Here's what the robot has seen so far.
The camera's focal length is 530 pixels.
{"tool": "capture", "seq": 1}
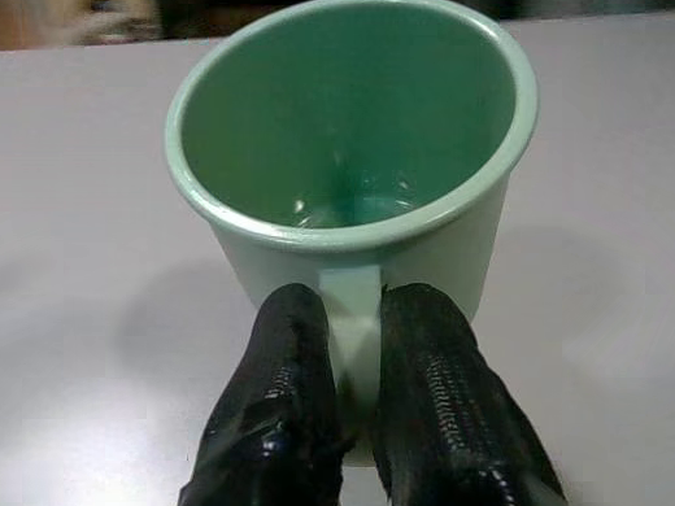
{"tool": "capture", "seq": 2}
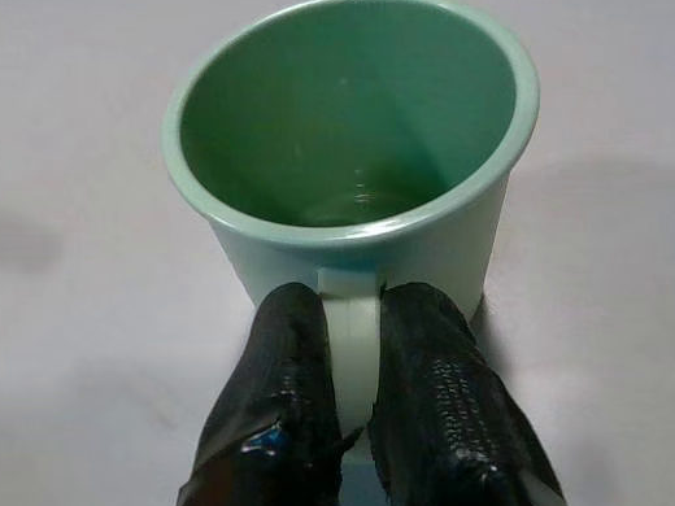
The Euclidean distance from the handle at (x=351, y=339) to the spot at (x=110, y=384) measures 5.2 in.
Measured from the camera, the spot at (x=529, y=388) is 6.4 in away.
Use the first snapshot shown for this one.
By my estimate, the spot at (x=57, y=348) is 9.5 in from the camera.
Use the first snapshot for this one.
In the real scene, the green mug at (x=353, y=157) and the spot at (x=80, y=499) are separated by 6.3 in, point to point.
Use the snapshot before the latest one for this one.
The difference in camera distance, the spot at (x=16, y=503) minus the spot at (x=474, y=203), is 3.6 in.
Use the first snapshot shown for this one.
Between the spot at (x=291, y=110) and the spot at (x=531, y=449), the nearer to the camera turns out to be the spot at (x=531, y=449).
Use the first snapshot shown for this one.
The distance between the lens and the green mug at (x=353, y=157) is 7.1 in.
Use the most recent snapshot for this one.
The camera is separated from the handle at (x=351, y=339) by 3.4 in.
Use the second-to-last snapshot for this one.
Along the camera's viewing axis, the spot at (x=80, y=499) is 7.4 in out.
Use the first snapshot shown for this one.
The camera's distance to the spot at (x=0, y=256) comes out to 11.4 in.
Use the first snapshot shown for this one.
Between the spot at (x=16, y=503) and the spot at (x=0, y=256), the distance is 6.1 in.
